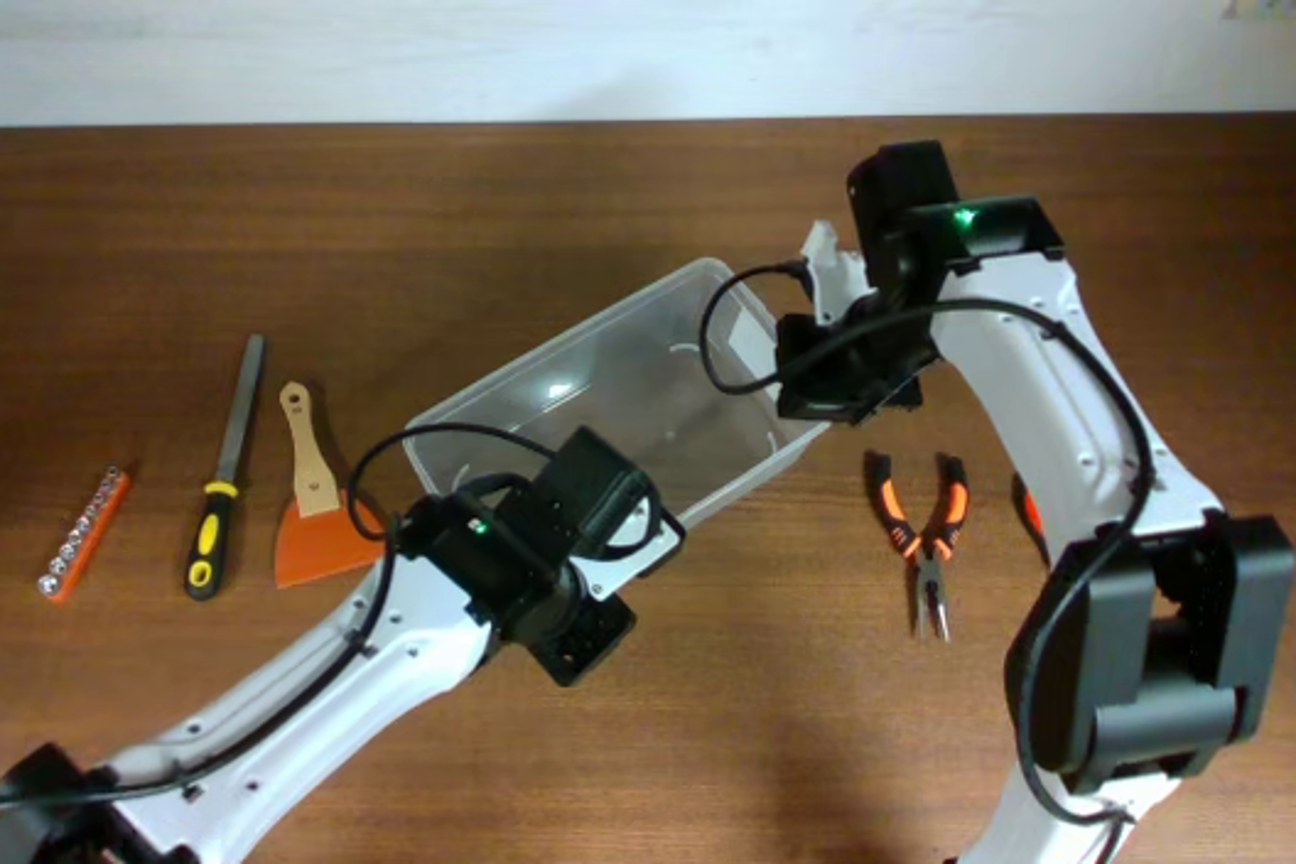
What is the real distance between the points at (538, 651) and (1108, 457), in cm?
36.3
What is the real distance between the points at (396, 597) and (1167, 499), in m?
0.34
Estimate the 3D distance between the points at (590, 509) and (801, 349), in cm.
23.5
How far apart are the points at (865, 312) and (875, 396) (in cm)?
6.6
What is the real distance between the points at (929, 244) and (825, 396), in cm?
17.1
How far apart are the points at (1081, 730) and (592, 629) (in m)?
0.31
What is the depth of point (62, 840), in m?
0.46
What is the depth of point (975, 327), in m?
0.58
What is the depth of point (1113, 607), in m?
0.46
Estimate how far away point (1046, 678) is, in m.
0.51
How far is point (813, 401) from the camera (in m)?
0.75
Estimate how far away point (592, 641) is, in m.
0.71
